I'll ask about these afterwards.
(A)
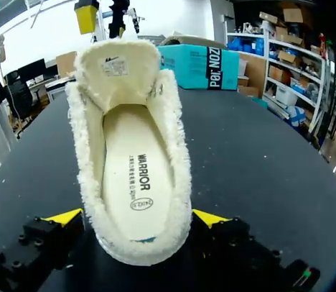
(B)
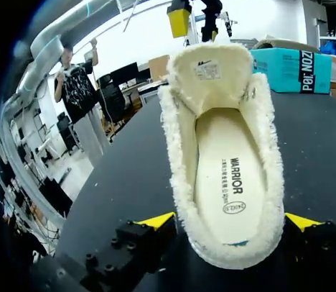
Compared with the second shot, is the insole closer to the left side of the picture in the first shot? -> Yes
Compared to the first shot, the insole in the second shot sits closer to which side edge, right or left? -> Right
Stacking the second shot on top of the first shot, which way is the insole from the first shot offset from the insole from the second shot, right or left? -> Left
